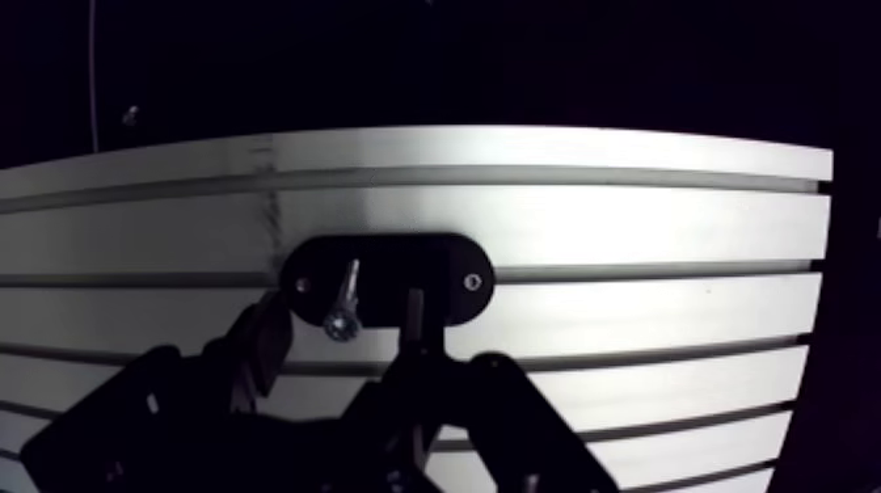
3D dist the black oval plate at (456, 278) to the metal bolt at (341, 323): 65mm
